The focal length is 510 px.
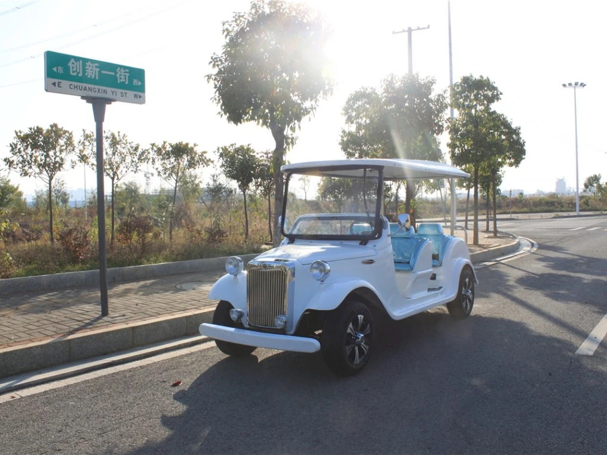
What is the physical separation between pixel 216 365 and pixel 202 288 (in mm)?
3701

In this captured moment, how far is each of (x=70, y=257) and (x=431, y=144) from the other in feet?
33.3

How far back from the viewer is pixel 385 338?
625cm

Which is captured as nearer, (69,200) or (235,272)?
(235,272)

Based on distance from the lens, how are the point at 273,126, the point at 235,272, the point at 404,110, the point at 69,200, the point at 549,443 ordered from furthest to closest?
the point at 69,200 → the point at 404,110 → the point at 273,126 → the point at 235,272 → the point at 549,443

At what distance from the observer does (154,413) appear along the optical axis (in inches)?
160

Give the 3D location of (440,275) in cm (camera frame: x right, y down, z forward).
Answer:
(185, 65, 685)

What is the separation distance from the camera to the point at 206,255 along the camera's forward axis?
38.9 ft

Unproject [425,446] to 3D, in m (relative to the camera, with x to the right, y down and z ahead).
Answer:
(0.82, 1.47, 3.42)

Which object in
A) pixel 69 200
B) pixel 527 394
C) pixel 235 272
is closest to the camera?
pixel 527 394

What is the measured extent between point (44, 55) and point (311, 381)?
15.6ft

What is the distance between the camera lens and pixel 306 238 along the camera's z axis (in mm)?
6059

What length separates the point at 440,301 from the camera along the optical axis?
649cm

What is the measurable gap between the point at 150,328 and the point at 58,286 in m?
3.62

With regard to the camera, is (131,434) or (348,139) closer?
(131,434)

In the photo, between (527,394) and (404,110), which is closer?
(527,394)

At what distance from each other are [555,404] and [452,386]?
830 millimetres

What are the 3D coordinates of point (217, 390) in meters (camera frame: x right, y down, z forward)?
(-0.77, 1.45, 4.57)

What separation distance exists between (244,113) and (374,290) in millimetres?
6848

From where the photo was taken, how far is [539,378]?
467cm

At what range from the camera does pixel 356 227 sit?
581 cm

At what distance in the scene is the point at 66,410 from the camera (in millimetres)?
4141

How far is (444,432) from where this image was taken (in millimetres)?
3615
